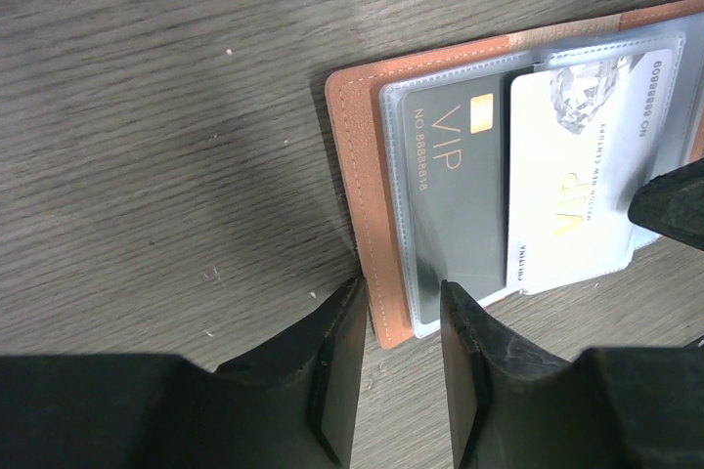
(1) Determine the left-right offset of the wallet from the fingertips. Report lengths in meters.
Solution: 0.011 m left
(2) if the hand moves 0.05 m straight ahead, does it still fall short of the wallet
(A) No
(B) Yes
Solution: A
